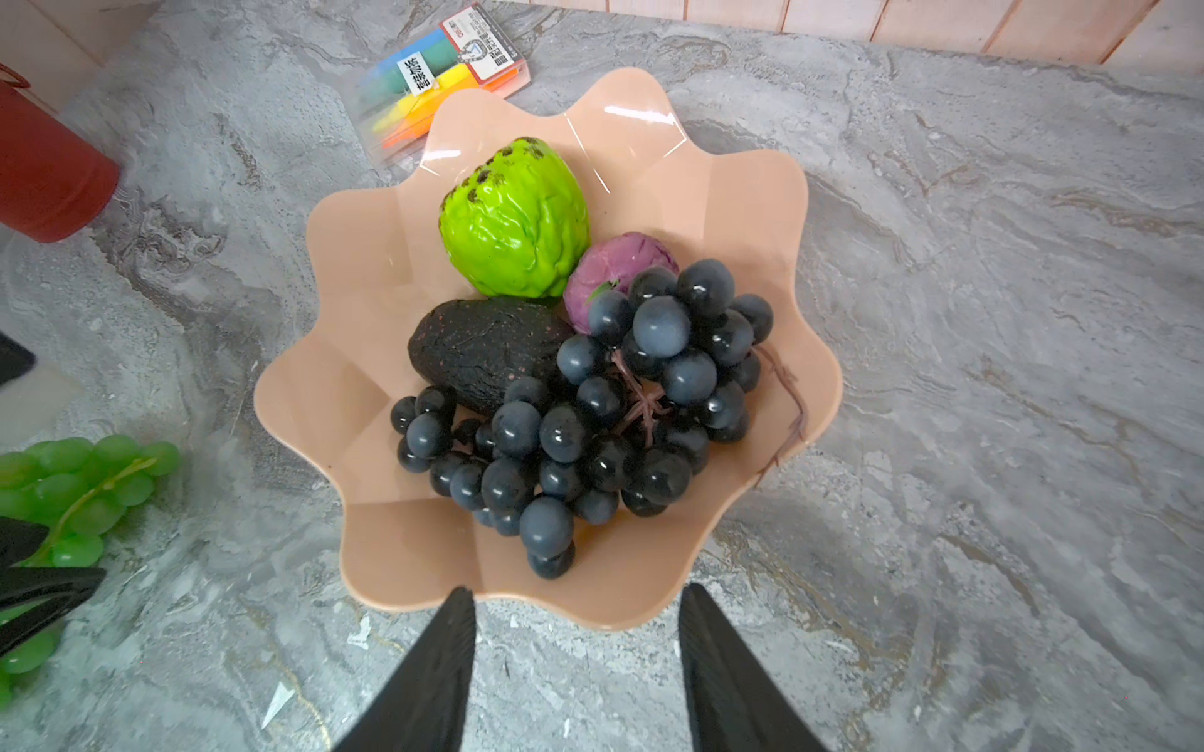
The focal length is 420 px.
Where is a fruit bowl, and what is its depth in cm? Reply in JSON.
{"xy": [725, 207], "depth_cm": 20.7}
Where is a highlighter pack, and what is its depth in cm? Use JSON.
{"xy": [466, 56], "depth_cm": 32.8}
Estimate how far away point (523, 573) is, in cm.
16.3
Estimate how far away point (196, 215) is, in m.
0.344
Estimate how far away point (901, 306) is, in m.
0.222
